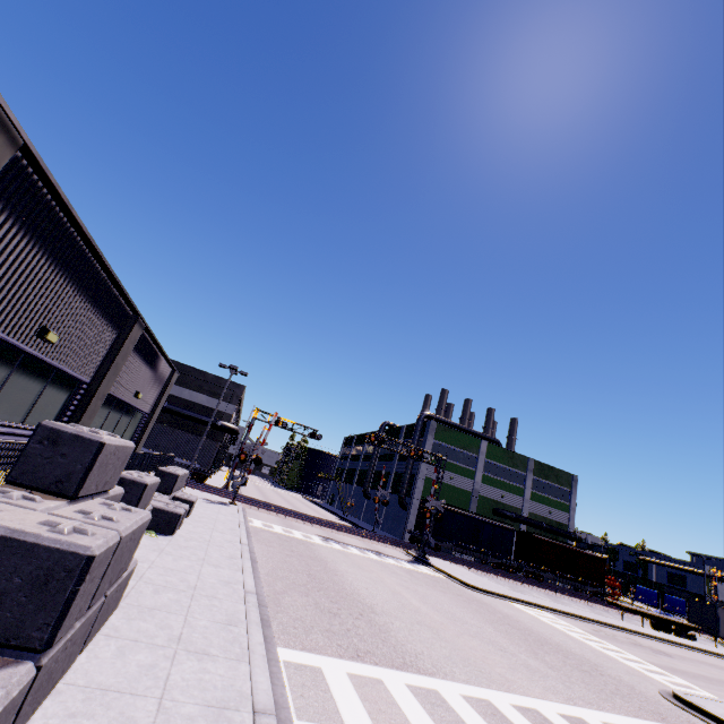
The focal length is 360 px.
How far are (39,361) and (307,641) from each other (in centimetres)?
891

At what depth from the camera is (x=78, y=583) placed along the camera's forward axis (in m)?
3.78

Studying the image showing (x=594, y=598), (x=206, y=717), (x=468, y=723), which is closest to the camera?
(x=206, y=717)

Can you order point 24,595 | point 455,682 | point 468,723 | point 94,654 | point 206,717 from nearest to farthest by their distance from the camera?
point 24,595, point 206,717, point 94,654, point 468,723, point 455,682

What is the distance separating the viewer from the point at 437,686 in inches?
327

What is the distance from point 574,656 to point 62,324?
69.8ft

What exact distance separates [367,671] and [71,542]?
713 centimetres

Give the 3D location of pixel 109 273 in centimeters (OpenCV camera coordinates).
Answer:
(-632, -222, 905)

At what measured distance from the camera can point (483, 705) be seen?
807cm

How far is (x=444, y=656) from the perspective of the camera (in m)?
10.3

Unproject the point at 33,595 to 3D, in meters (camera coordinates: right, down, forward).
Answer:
(-3.29, 2.34, 3.62)

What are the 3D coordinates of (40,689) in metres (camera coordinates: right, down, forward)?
(-3.38, 3.44, 3.80)

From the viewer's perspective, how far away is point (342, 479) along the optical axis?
243 feet

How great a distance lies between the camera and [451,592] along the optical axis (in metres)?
20.8

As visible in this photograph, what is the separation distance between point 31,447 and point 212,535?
11296mm

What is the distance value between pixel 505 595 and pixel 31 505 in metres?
27.7

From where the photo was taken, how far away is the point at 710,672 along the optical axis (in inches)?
825

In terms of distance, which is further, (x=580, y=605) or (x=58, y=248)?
(x=580, y=605)

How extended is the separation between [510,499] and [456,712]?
46399 millimetres

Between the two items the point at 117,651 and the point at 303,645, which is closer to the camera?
the point at 117,651

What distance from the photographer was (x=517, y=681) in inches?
399

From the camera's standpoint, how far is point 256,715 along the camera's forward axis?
4980 mm

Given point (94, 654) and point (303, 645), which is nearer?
point (94, 654)
